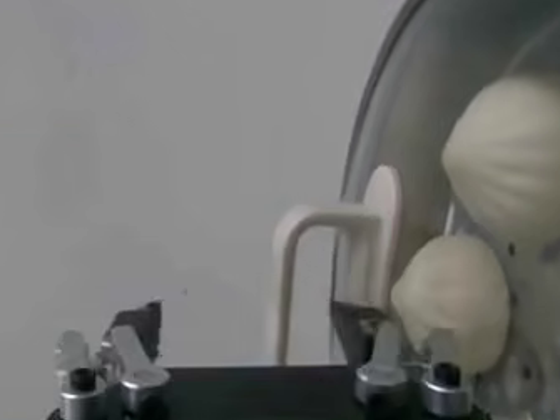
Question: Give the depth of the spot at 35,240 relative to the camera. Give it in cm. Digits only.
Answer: 55.1

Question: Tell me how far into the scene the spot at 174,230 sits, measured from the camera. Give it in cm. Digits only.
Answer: 58.0

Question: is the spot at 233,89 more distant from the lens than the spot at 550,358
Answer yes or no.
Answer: yes

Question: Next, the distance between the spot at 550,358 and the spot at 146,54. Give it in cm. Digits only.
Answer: 45.0

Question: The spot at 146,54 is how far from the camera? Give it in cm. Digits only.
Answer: 55.4

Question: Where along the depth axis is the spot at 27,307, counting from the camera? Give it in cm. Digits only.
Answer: 55.7

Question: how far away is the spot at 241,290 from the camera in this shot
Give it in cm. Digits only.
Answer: 60.0

